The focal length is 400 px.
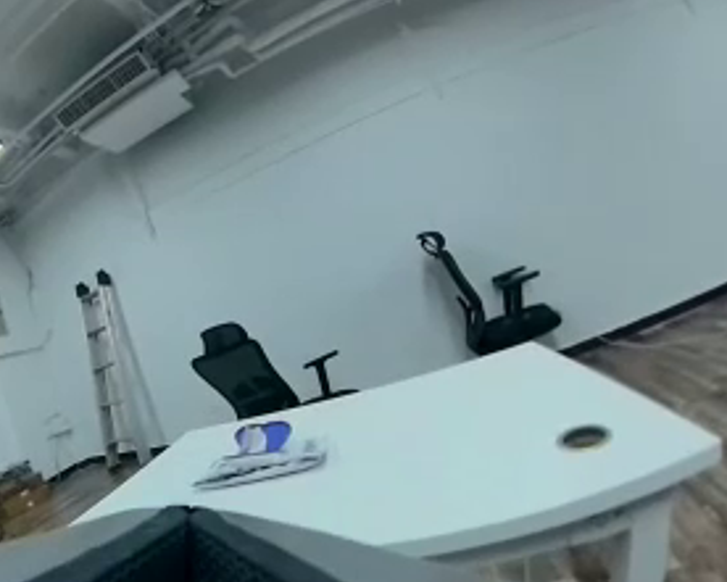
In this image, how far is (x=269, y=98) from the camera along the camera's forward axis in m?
3.063

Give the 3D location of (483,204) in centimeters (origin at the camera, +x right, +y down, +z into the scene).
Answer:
(85.4, -60.1, 298.5)

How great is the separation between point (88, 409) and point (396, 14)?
4.594 m

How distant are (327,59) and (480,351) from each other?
2389 mm

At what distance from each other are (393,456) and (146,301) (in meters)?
3.293

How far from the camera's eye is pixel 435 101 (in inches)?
117.23

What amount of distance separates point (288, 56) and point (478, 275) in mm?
2208

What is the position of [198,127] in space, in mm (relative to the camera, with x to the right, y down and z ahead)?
(-1304, -1439, 3116)

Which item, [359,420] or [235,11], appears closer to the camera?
[359,420]

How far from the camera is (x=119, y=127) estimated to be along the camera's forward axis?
2.646 m

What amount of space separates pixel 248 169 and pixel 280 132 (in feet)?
1.263

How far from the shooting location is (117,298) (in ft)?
10.598

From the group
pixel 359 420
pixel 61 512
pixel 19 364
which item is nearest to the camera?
pixel 359 420

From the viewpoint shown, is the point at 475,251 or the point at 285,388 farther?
the point at 475,251

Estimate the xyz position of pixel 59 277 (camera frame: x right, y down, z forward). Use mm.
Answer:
(-3043, -192, 3271)

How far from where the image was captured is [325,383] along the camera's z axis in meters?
2.265

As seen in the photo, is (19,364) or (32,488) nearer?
(32,488)

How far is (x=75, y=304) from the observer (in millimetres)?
3265

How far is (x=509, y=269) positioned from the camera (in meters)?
2.995

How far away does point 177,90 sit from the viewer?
2.624m

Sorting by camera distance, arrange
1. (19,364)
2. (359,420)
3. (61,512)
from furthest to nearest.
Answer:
(19,364)
(61,512)
(359,420)

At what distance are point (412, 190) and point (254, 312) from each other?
4.941 ft

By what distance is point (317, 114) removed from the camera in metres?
3.042
